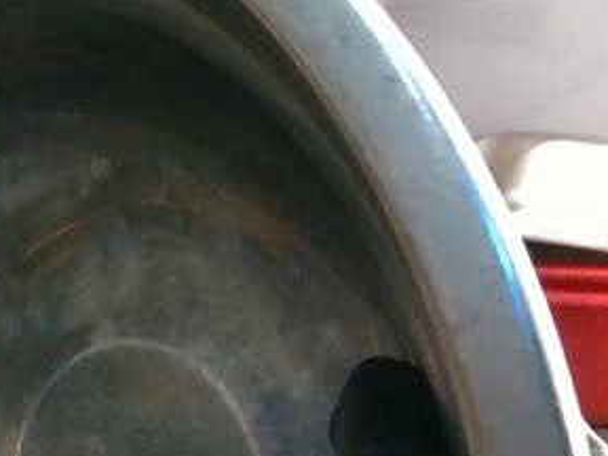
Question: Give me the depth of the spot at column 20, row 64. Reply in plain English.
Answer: About 11.9 cm.

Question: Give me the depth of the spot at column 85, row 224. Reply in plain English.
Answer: About 12.8 cm.

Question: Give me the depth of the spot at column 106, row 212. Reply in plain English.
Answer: About 12.6 cm.

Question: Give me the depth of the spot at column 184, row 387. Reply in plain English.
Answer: About 12.1 cm.

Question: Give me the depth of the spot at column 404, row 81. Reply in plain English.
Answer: About 6.1 cm.

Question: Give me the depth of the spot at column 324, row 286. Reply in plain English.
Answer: About 10.7 cm.

